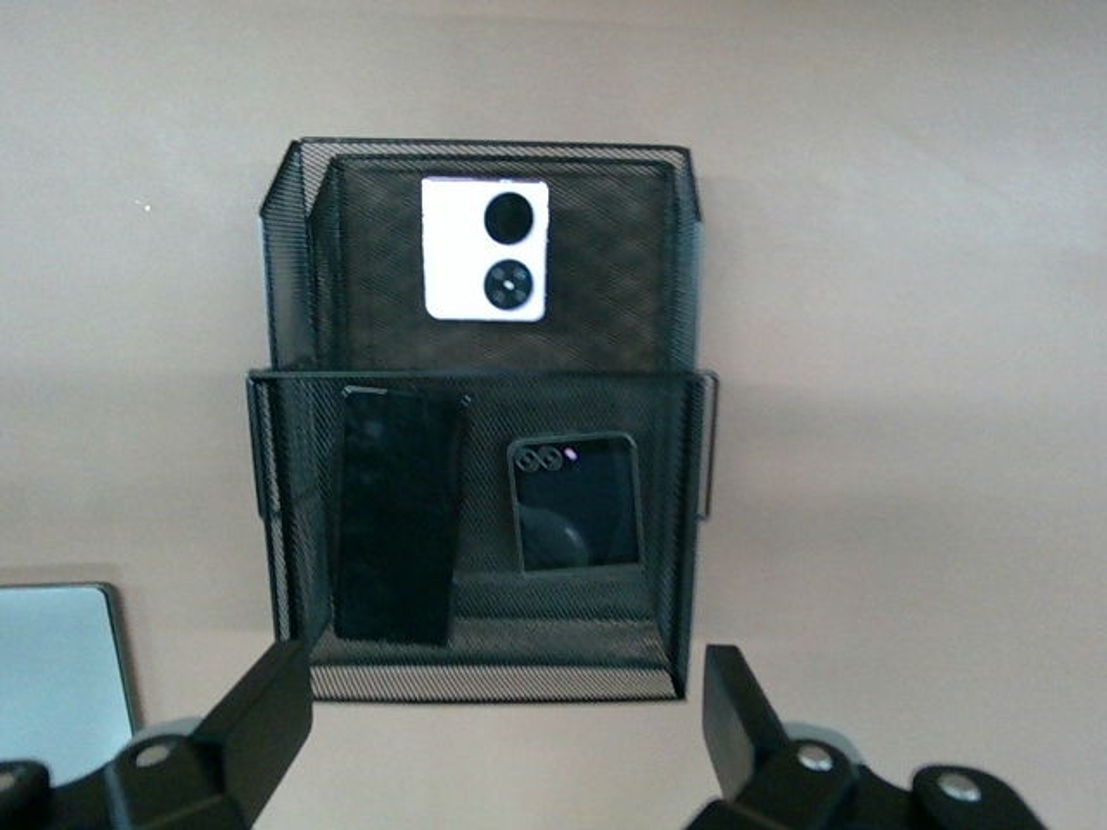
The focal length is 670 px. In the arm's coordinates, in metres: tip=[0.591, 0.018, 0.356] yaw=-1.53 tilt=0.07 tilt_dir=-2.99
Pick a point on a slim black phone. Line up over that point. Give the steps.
Slim black phone: at (402, 433)
Where the gripper would land: (531, 449)
Offset right in the picture ≈ -0.073 m
Offset up in the picture ≈ 0.011 m
Picture right, in the arm's axes = (cos(yaw), sin(yaw)) = (cos(-1.53), sin(-1.53)) = (0.041, -0.999)
Picture up, in the arm's axes = (-sin(yaw), cos(yaw)) = (0.999, 0.041)
Move = offset right × picture right + offset up × picture up = -0.073 × (0.041, -0.999) + 0.011 × (0.999, 0.041) = (0.008, 0.073) m
New position = tip + move = (0.591, 0.018) + (0.008, 0.073) = (0.599, 0.091) m
Length of the move = √(0.008² + 0.073²) = 0.073 m
Lined up before the move (within 0.02 m)? 0.073 ≥ 0.02, so no
